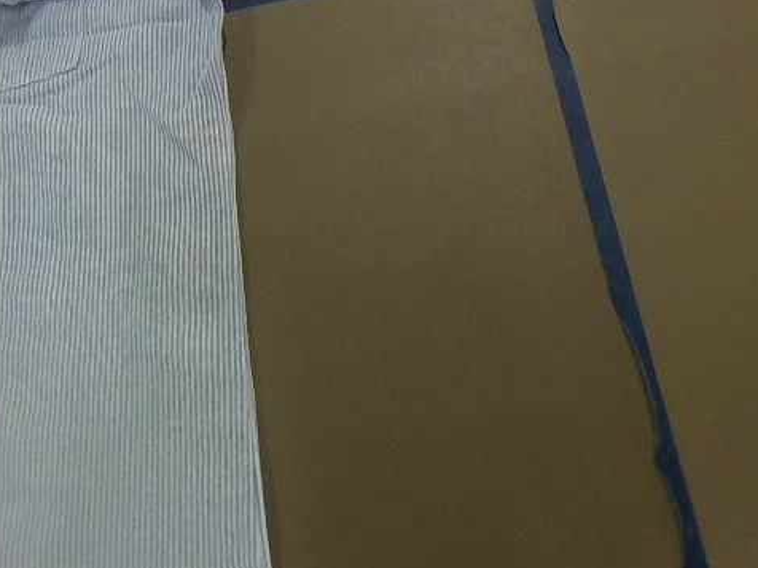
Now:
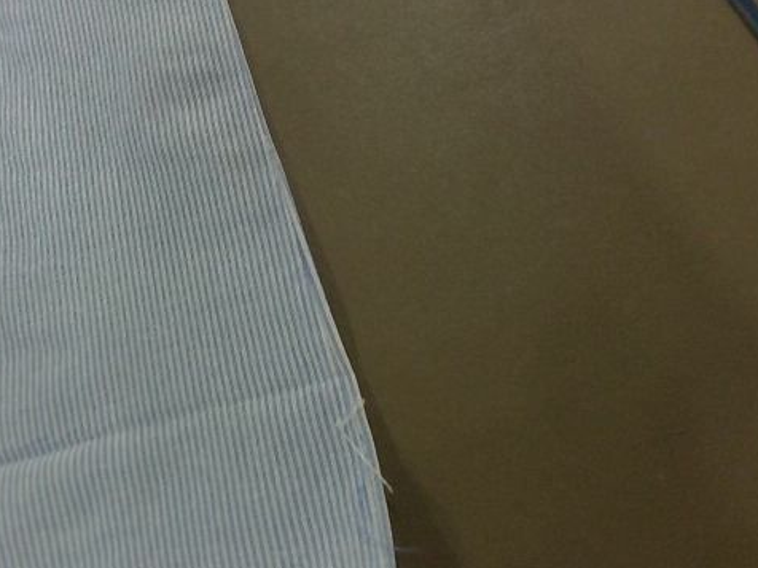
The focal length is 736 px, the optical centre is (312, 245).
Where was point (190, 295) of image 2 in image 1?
[161, 488]
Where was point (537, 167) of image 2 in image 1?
[450, 452]
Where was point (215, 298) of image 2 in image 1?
[181, 496]
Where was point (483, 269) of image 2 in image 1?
[390, 528]
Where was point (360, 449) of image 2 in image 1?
out of view
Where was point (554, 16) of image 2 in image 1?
[494, 321]
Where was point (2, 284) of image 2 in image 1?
[13, 436]
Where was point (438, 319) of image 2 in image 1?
[348, 560]
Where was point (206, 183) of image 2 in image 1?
[191, 393]
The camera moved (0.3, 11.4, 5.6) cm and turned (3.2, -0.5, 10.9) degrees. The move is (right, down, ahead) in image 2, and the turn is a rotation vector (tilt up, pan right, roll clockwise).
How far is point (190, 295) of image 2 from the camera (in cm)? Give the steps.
Same point in image 1: (161, 488)
Lens distortion: small
Corrected for the turn = (161, 488) rotated by (-3.2, 0.5, -10.9) degrees = (218, 558)
Parallax in y = 558 − 295 = 263 px
Pixels from centre = 558 − 245 = 313 px
Depth = (focal length × move down − pixels from centre × move ahead) / parallax = (736 × 11.4 − 313 × 5.6) / 263 = (8390.4 − 1752.8) / 263 = 6637.6 / 263 = 25.2 cm
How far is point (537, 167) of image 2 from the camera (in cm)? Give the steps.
Same point in image 1: (450, 452)
Lens distortion: small
Corrected for the turn = (450, 452) rotated by (-3.2, 0.5, -10.9) degrees = (500, 466)
Parallax in y = 466 − 167 = 299 px
Pixels from centre = 466 − 245 = 221 px
Depth = (focal length × move down − pixels from centre × move ahead) / parallax = (736 × 11.4 − 221 × 5.6) / 299 = (8390.4 − 1237.6) / 299 = 7152.8 / 299 = 23.9 cm
